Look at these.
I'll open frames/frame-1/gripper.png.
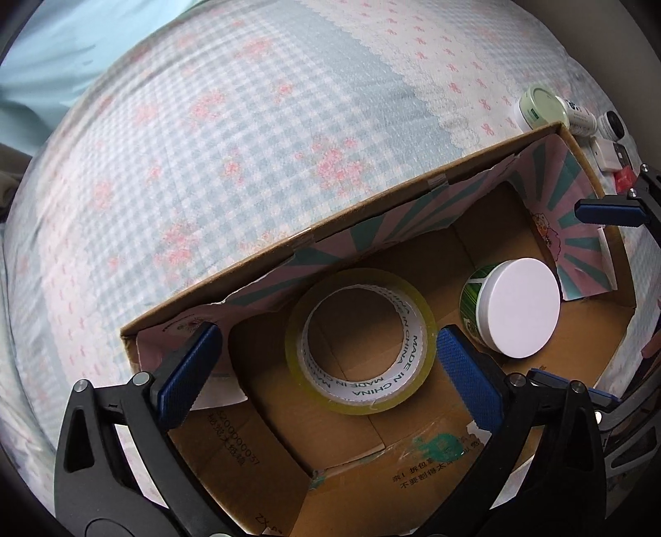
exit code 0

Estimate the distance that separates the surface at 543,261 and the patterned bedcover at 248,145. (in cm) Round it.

30 cm

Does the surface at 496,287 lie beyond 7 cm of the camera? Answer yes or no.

yes

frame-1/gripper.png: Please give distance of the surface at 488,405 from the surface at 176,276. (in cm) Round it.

24 cm

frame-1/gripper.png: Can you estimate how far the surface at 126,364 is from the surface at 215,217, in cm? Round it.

19 cm

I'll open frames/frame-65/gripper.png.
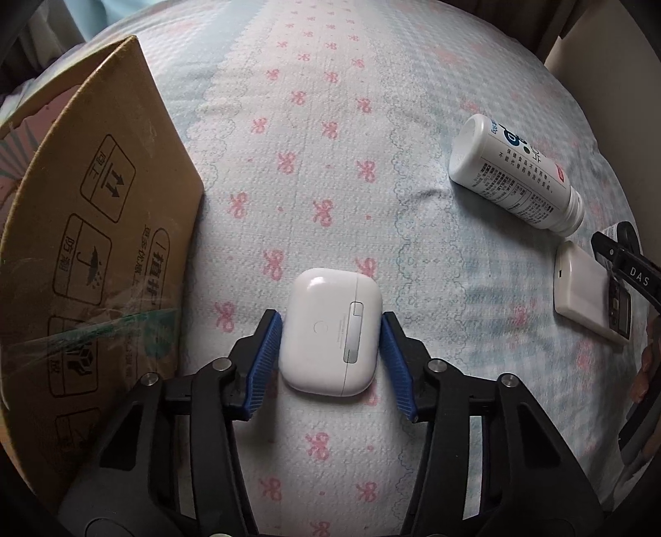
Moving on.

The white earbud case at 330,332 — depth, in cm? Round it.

11 cm

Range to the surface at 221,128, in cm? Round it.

15 cm

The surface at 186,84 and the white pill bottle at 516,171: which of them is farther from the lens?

the surface at 186,84

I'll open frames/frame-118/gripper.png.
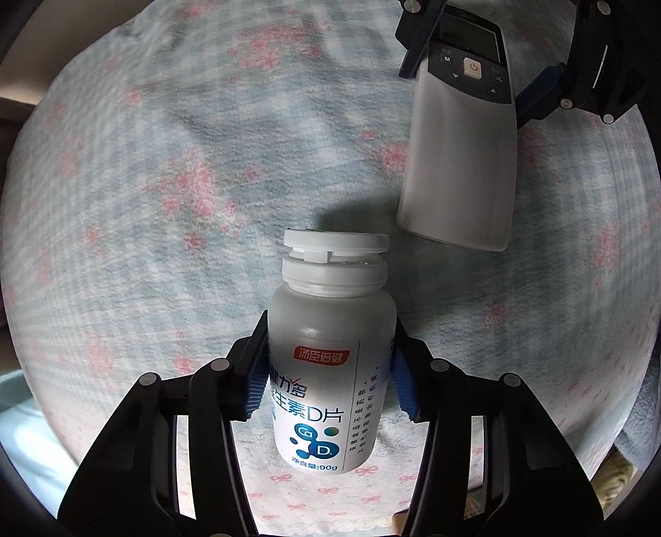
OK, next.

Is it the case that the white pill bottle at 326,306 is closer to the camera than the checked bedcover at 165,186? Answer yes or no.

yes

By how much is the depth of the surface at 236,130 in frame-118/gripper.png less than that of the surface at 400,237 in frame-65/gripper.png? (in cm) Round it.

2 cm

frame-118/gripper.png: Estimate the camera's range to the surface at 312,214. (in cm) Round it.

12 cm

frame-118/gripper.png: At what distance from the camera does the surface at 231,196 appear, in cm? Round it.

12 cm

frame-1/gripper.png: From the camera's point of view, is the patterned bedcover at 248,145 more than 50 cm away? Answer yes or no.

no

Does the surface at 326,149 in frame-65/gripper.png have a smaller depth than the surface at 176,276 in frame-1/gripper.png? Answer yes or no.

yes

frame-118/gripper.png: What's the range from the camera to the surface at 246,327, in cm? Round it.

12 cm

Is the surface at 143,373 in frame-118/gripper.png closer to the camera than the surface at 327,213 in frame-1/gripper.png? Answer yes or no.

yes

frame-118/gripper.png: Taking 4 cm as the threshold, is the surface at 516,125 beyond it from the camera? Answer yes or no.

yes

